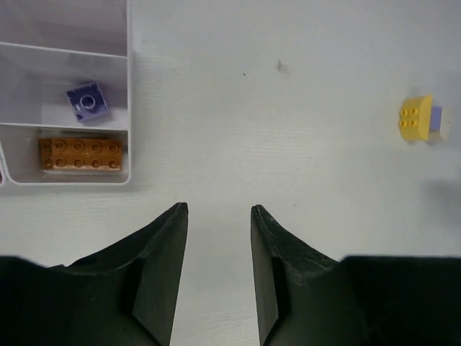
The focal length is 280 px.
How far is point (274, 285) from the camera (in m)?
0.069
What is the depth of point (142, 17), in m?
0.300
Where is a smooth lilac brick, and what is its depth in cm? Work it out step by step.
Pixel: (88, 104)
Edge pixels: (81, 86), (94, 117)
Span in pixels = √((94 − 81)² + (117 − 86)²) = 34 px
Real span ≈ 3.2 cm
Depth = focal length × real span ÷ span in pixels = 280 × 3.2 ÷ 34 = 26.4 cm
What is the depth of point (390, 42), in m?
0.389
